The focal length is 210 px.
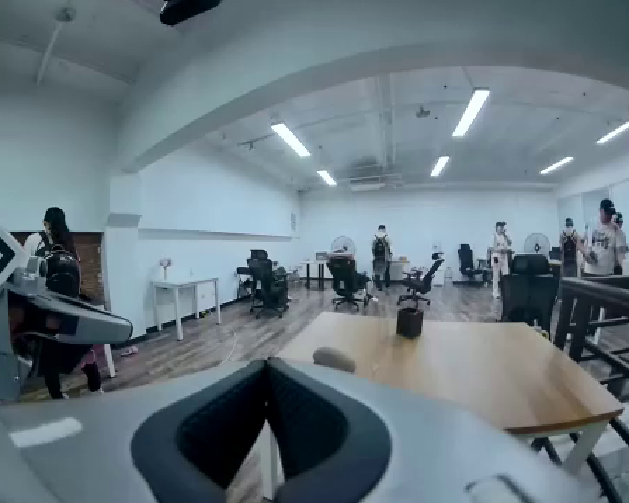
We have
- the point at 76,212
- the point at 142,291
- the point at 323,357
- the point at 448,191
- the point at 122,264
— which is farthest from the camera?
the point at 448,191

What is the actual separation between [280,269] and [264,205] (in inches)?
77.48

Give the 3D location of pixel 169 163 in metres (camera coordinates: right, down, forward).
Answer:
(-2.178, -1.407, 2.658)

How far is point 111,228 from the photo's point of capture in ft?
5.893

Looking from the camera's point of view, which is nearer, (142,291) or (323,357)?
(323,357)

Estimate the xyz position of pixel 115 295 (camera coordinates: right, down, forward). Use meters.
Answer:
(-2.348, 0.535, 1.823)

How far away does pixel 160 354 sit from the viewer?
74.77 inches

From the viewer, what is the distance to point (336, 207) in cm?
719.2

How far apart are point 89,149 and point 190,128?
1572 millimetres

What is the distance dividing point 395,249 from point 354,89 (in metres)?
4.792

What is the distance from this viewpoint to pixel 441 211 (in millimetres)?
6253

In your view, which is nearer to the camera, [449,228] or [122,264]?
[122,264]

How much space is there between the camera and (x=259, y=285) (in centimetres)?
383.4

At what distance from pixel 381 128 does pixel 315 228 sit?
3927mm

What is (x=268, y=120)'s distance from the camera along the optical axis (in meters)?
3.453

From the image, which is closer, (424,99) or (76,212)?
(76,212)

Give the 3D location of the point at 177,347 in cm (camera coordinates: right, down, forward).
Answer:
(-166.2, 122.3, 214.5)

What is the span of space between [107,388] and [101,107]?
326.0 cm

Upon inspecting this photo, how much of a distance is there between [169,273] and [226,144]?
8.806 ft

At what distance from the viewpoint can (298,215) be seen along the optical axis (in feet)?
24.391

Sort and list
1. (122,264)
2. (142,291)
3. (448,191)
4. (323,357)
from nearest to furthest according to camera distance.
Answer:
1. (323,357)
2. (122,264)
3. (142,291)
4. (448,191)

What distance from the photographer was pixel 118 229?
1.887 m

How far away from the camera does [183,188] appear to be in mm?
2950
